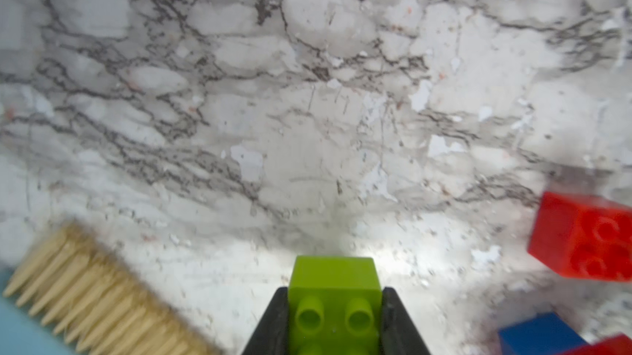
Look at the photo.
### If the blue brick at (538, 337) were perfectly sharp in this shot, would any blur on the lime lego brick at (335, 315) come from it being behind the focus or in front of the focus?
in front of the focus

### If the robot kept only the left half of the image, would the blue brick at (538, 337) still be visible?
no

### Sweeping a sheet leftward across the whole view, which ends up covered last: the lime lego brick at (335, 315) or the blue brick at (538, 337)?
the lime lego brick

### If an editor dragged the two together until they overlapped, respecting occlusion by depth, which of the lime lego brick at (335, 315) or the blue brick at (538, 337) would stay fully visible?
the lime lego brick

